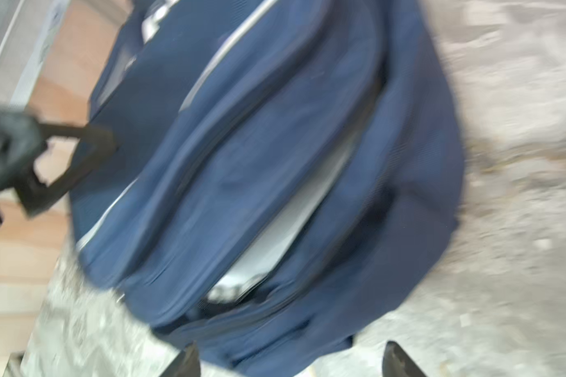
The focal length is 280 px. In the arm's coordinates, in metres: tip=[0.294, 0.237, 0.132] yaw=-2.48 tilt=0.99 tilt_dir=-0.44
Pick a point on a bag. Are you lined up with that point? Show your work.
Bag: at (277, 129)
Where the gripper would land if lowered straight down: (388, 334)
Gap right in the image ≈ -0.010 m
Gap up in the image ≈ 0.096 m
Image right, in the arm's axes = (cos(yaw), sin(yaw)) = (cos(-2.48), sin(-2.48)) = (-0.789, -0.614)
Image up, in the arm's axes = (-sin(yaw), cos(yaw)) = (0.614, -0.789)
Move = gap right * image right + gap up * image up = -0.010 * (-0.789, -0.614) + 0.096 * (0.614, -0.789) = (0.067, -0.070) m
Target = tip + move = (0.294, 0.237) + (0.067, -0.070) = (0.361, 0.167) m
Distance to move = sqrt(0.067^2 + (-0.070)^2) = 0.097 m
Lined up (within 0.02 m)? 0.097 >= 0.02, so no
